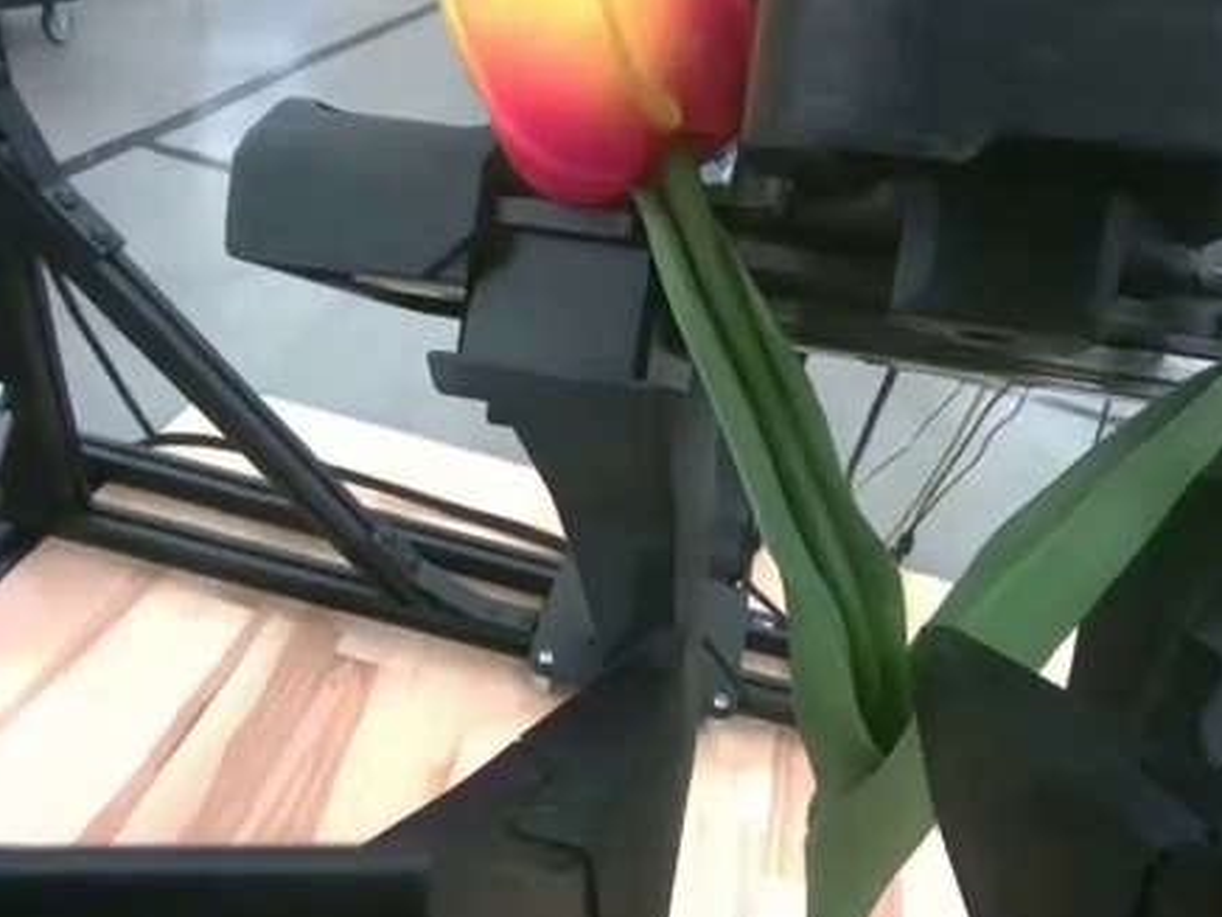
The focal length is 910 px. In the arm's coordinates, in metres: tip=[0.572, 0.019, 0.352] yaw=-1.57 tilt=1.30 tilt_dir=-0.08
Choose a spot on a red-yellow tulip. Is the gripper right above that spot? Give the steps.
Red-yellow tulip: pixel (606, 82)
Going straight down, the gripper lands at: (804, 657)
Error right in the picture ~ -0.038 m
Error up in the picture ~ 0.024 m
Picture right, in the arm's axes = (cos(yaw), sin(yaw)) = (cos(-1.57), sin(-1.57)) = (0.001, -1.000)
Picture up, in the arm's axes = (-sin(yaw), cos(yaw)) = (1.000, 0.001)
Move = error right * picture right + error up * picture up = -0.038 * (0.001, -1.000) + 0.024 * (1.000, 0.001) = (0.024, 0.038) m
Goal = tip + move = (0.572, 0.019) + (0.024, 0.038) = (0.596, 0.057) m
Length of the move = sqrt(0.024**2 + 0.038**2) = 0.045 m
Lined up (within 0.02 m)? 0.045 >= 0.02, so no
